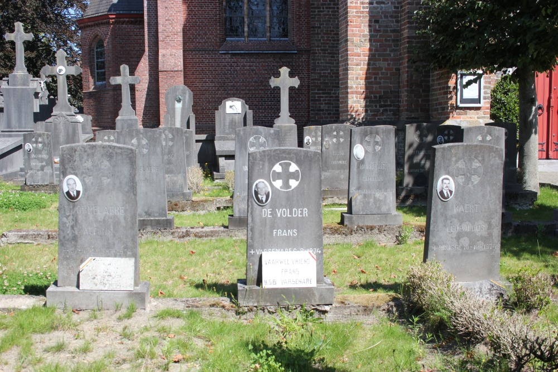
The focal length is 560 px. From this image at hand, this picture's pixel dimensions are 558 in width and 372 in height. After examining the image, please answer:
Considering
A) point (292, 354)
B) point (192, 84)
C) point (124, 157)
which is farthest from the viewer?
point (192, 84)

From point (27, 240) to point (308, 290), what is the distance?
440 cm

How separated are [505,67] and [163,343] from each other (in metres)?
8.29

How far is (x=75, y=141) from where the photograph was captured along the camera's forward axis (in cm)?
1622

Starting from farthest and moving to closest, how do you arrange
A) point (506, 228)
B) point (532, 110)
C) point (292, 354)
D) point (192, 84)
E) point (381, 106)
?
point (192, 84) > point (381, 106) > point (532, 110) > point (506, 228) > point (292, 354)

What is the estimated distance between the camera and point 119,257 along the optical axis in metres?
4.68

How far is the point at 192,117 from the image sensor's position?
17.7 metres

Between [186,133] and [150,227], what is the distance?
590 cm

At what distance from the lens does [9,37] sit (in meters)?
17.2

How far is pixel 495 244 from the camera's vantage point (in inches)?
198

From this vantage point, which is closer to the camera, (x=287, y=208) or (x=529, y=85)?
(x=287, y=208)

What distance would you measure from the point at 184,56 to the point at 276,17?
3820mm

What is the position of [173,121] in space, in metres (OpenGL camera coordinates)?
(-3.39, 2.07, -18.03)

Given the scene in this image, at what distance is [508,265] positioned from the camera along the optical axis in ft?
20.8

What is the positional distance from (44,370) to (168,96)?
15339 millimetres

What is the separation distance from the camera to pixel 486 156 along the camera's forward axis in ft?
16.4

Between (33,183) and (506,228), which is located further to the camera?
(33,183)

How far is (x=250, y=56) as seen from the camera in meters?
21.0

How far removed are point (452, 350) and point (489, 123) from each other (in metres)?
8.08

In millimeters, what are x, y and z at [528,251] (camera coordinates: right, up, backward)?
(3125, -819, -7023)

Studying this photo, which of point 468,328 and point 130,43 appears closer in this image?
point 468,328

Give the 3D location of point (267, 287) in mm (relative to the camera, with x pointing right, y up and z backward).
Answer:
(-96, -852, -4699)

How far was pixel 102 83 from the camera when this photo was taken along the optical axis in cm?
2572
